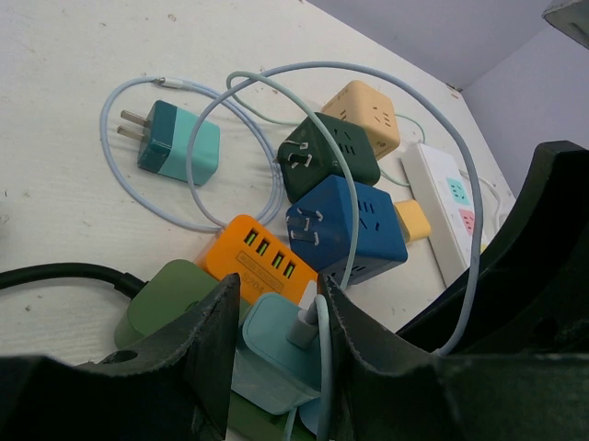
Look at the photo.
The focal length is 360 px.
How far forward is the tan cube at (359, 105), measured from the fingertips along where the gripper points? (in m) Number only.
0.212
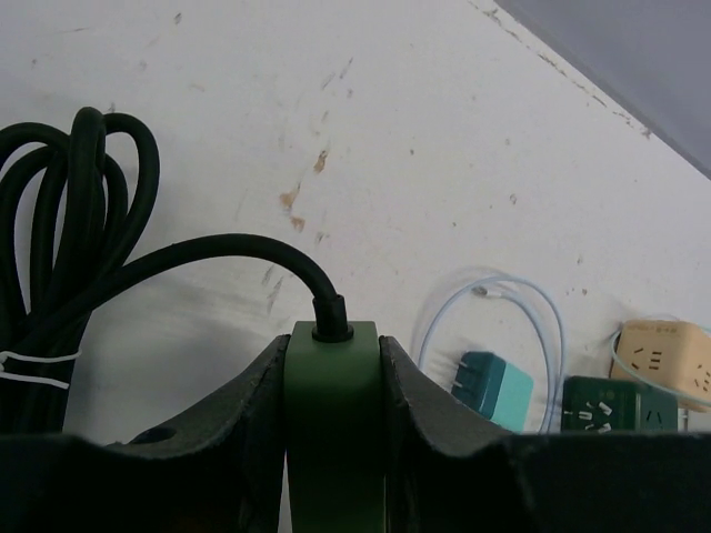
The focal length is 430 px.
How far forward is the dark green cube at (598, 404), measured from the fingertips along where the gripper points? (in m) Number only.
0.050
